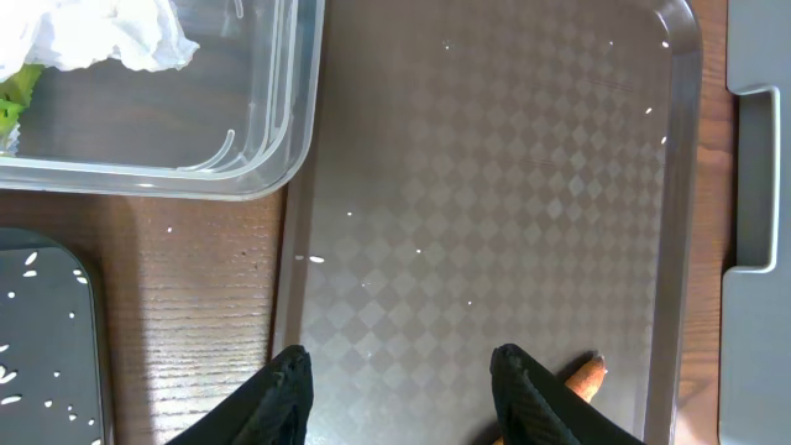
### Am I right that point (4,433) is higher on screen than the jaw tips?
No.

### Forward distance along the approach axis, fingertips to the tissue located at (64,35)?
7.3 centimeters along the approach axis.

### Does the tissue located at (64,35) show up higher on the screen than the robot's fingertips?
Yes.

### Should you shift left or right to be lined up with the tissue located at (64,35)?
The answer is left.

